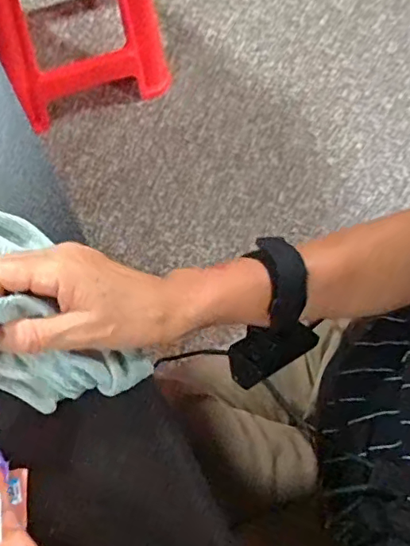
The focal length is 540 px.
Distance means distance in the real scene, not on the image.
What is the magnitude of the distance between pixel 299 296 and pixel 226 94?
104.7 centimetres

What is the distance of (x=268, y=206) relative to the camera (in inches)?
48.95

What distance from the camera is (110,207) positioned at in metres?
1.218

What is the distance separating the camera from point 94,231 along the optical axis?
3.944 feet

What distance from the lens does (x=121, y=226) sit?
3.972 ft

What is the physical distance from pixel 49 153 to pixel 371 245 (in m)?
1.008

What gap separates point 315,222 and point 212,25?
1.892ft

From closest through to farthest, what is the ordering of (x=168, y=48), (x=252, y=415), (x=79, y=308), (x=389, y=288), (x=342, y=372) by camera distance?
(x=79, y=308) < (x=389, y=288) < (x=342, y=372) < (x=252, y=415) < (x=168, y=48)

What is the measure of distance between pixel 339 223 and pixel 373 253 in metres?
0.862

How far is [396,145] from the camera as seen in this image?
1308 millimetres

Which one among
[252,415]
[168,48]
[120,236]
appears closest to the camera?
[252,415]

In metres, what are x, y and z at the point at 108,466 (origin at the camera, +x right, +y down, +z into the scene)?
(-0.065, 0.131, 0.353)

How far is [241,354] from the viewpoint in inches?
15.69

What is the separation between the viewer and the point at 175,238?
1206 millimetres

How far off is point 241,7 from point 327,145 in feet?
1.450

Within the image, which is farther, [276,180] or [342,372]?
[276,180]

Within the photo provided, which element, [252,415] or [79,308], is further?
[252,415]

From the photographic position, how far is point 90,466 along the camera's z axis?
35.2 centimetres

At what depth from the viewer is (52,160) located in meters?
1.239

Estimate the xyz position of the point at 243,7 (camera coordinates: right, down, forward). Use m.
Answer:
(0.094, -0.670, 1.426)

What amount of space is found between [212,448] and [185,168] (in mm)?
865

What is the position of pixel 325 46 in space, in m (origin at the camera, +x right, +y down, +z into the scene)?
(0.291, -0.552, 1.390)

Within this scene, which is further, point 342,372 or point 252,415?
point 252,415
